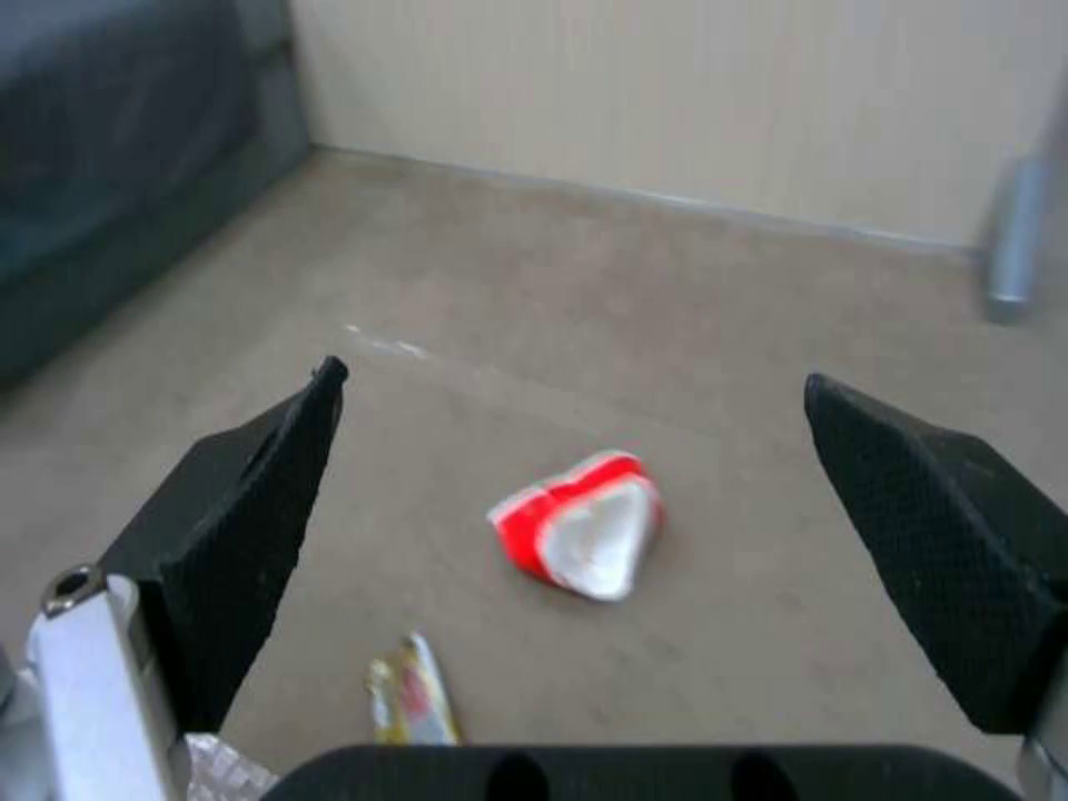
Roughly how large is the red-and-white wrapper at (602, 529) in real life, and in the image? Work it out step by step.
Physical span ≈ 14.1 cm
Opposite edges: (522, 569), (660, 501)
Apparent span = sqrt((660 - 522)^2 + (569 - 501)^2) = 154 px
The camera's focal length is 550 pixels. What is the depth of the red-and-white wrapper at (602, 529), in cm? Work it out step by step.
Distance from the camera = focal length * physical span / apparent span = 550 * 14.1 / 154 = 50.4 cm
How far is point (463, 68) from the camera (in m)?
0.98
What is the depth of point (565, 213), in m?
0.95
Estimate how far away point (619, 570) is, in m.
0.50
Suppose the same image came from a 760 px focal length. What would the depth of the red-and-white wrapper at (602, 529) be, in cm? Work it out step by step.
Distance from the camera = focal length * physical span / apparent span = 760 * 14.1 / 154 = 69.6 cm
